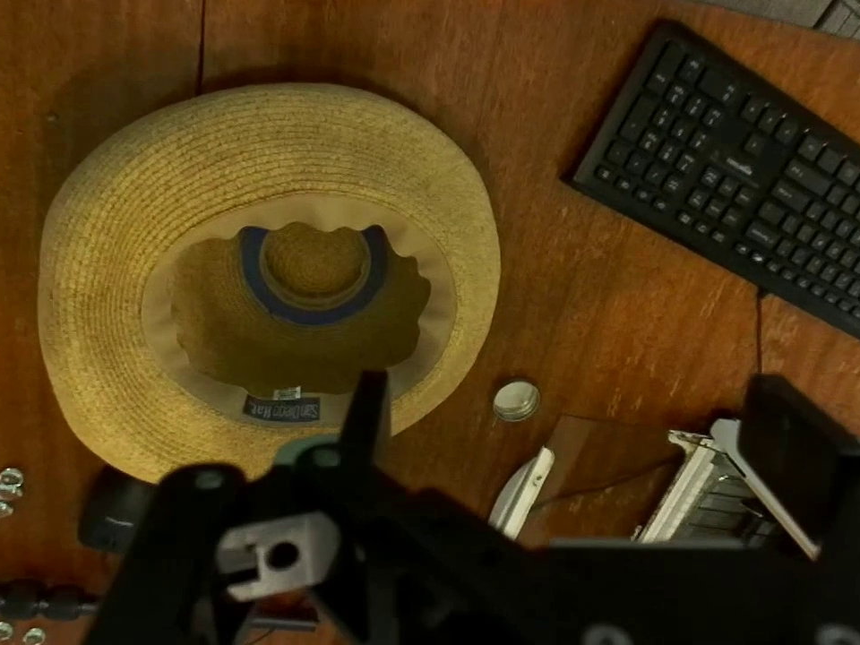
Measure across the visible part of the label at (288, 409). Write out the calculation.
Physical size ~ 5.6 cm
Edges: (243, 409), (321, 410)
Size in pixels = sqrt((321 - 243)**2 + (410 - 409)**2) = 78 px
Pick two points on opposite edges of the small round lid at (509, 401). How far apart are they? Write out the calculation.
Physical size ~ 4.4 cm
Edges: (493, 401), (539, 401)
Size in pixels = 539 - 493 = 46 px
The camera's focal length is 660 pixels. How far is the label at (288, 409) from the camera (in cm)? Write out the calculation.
Depth = focal length * physical size / size in pixels = 660 * 5.6 / 78 = 47.4 cm
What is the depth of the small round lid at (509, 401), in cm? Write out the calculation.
Depth = focal length * physical size / size in pixels = 660 * 4.4 / 46 = 63.1 cm
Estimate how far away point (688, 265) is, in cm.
57.8
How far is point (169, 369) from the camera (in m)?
0.43
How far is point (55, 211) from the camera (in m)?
0.38
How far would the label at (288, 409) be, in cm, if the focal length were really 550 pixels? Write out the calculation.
Depth = focal length * physical size / size in pixels = 550 * 5.6 / 78 = 39.5 cm
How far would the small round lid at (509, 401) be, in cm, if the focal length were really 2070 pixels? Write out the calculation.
Depth = focal length * physical size / size in pixels = 2070 * 4.4 / 46 = 198.0 cm
